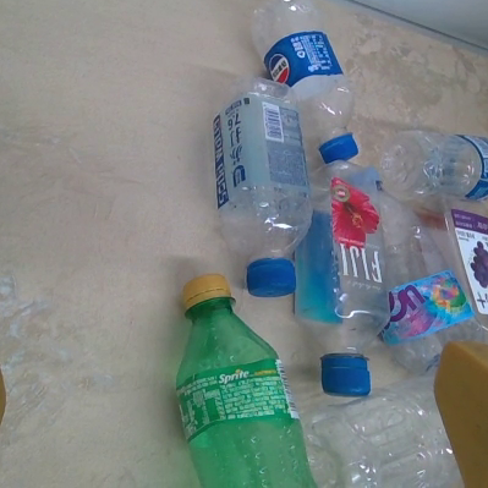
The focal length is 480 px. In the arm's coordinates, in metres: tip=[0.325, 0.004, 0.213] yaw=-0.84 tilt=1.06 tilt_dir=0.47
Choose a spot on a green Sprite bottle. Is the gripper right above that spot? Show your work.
Green Sprite bottle: at (234, 402)
Where the gripper would land: (53, 433)
Error right in the image ~ 0.079 m
Error up in the image ~ 0.014 m
Image right, in the arm's axes = (cos(yaw), sin(yaw)) = (cos(-0.84), sin(-0.84)) = (0.667, -0.745)
Image up, in the arm's axes = (-sin(yaw), cos(yaw)) = (0.745, 0.667)
Move = error right * image right + error up * image up = 0.079 * (0.667, -0.745) + 0.014 * (0.745, 0.667) = (0.063, -0.050) m
Target = tip + move = (0.325, 0.004) + (0.063, -0.050) = (0.388, -0.046) m
Length of the move = sqrt(0.063**2 + (-0.050)**2) = 0.080 m
Lined up (within 0.02 m)? 0.080 >= 0.02, so no
